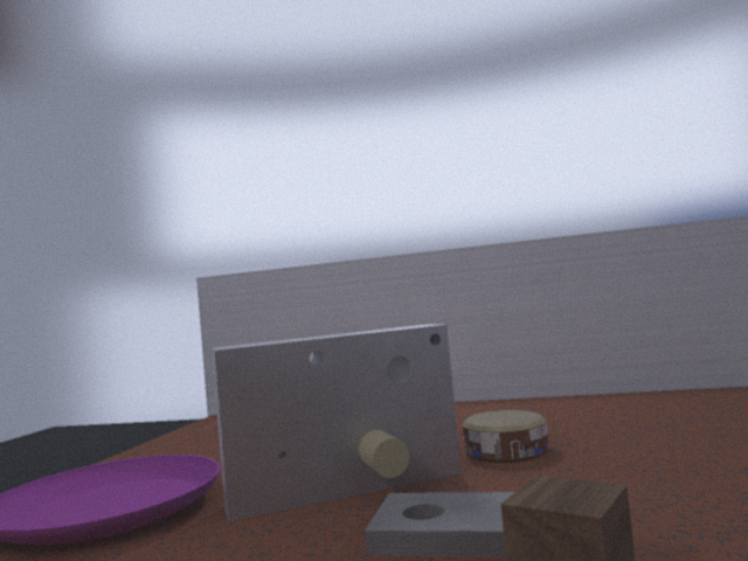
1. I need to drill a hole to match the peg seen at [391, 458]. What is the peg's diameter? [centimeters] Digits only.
3.2
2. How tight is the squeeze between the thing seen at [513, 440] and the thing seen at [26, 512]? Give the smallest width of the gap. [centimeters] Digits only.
24.4
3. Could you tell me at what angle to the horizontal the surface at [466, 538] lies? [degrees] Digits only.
90
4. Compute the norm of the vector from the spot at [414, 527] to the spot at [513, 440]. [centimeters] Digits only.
20.5
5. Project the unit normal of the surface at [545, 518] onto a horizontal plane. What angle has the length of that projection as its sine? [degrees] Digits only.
90
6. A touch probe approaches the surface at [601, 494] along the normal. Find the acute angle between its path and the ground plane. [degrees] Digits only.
90
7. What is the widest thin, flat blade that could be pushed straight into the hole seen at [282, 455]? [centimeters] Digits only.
0.8
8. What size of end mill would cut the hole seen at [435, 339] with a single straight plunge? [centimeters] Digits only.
1.1
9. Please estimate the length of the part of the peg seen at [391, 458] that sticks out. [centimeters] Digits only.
3.9
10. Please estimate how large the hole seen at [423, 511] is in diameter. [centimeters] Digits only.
3.0
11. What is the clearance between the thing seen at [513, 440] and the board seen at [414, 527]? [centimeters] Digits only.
12.7
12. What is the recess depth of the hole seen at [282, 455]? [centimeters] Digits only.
0.6
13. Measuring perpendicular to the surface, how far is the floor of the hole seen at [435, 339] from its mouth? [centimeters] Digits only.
1.6
